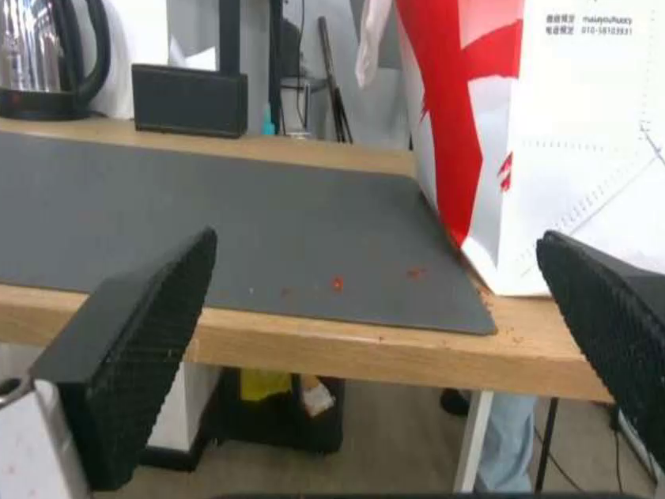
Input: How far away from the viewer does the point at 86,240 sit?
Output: 32.2 cm
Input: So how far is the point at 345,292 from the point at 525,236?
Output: 14.0 cm
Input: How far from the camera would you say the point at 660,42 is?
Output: 24.7 cm
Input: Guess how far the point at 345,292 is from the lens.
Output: 27.7 cm
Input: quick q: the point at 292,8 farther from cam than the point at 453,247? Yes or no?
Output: Yes
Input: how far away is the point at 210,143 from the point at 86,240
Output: 42.9 cm
